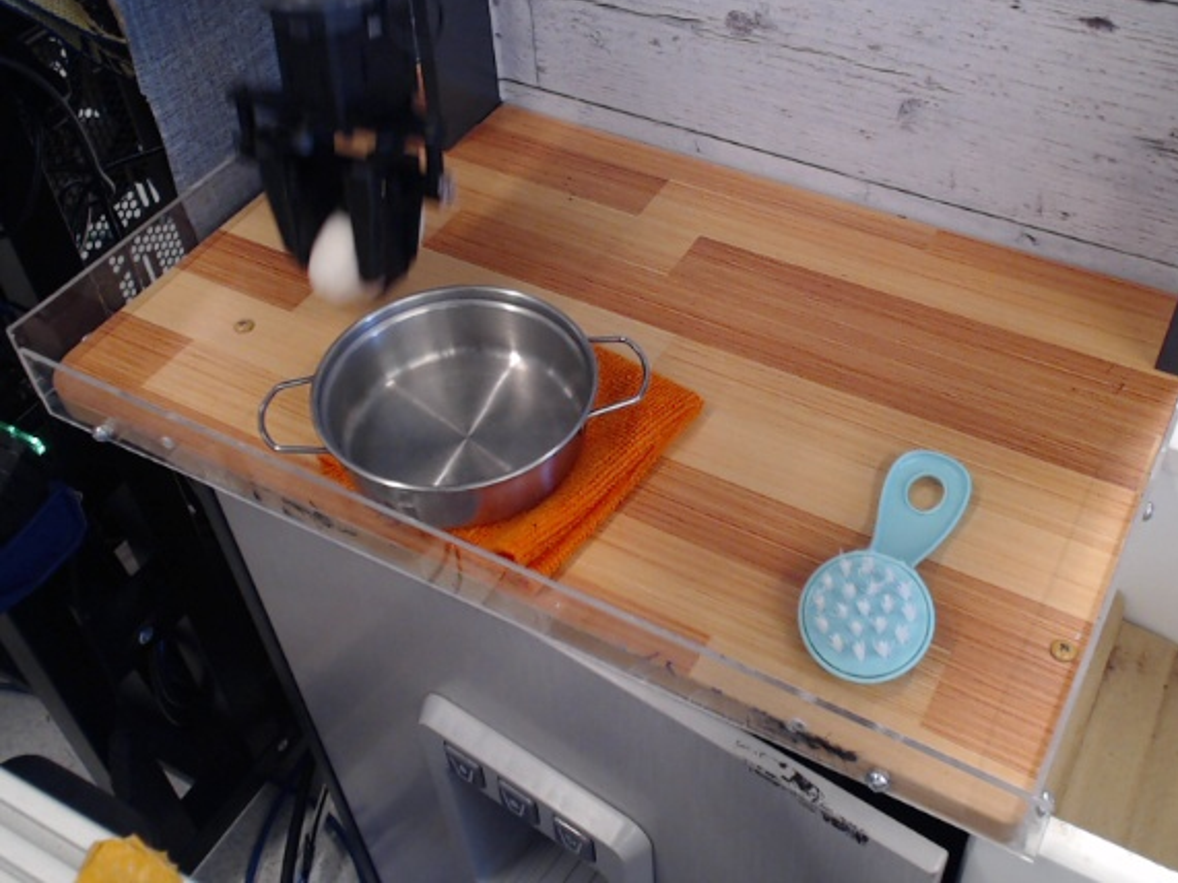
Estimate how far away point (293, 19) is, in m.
0.438
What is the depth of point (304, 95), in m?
0.454
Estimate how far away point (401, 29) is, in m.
0.466
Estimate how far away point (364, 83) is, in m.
0.456
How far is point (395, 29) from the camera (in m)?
0.463
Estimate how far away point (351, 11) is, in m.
0.440
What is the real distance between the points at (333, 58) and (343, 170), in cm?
4.6
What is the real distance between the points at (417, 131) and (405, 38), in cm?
4.7
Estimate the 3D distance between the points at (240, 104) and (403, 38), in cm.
7.2
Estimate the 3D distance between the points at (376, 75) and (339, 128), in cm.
2.5
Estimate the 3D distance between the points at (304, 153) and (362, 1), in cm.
7.0
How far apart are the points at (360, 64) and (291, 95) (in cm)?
2.8
